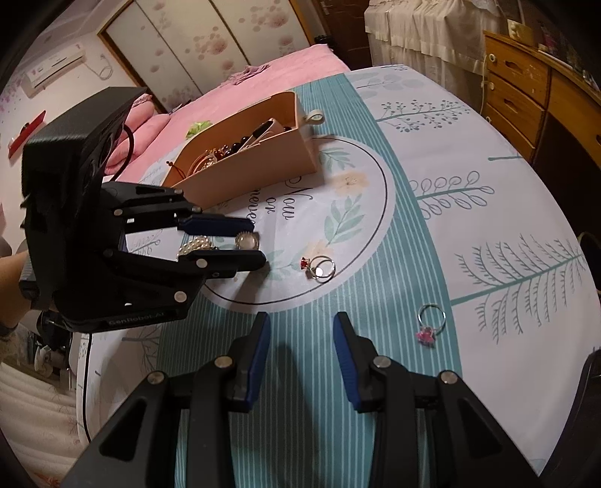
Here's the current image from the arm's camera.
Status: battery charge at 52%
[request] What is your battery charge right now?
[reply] My battery charge is at 52%.
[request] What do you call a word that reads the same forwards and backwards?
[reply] A word that reads the same in both directions is called a palindrome.
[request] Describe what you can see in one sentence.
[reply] Black grippers are over a table with a leaf-patterned cloth, which holds some small jewelry and an open box, in a bedroom.
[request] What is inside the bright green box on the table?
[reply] The box isn't green; it's pinkish-tan.
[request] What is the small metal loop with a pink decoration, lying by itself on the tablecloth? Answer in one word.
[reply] Ring
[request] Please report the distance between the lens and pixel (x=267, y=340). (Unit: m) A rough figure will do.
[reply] 0.11
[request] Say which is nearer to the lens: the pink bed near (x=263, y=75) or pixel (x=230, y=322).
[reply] pixel (x=230, y=322)
